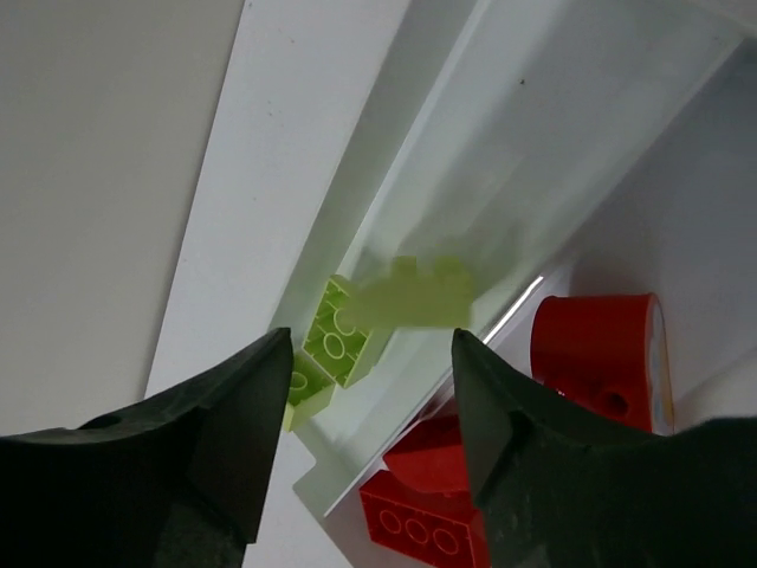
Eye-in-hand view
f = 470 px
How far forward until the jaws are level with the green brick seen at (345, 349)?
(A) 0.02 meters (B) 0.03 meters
B
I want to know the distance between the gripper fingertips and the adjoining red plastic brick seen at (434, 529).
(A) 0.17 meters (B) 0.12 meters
B
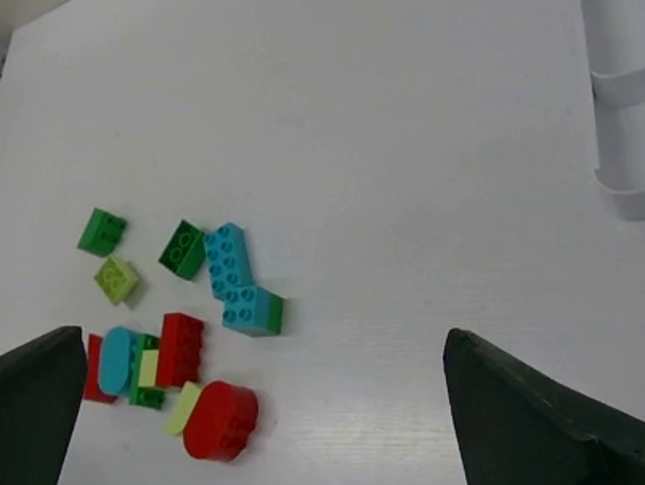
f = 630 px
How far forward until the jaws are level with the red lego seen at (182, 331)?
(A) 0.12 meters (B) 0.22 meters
B
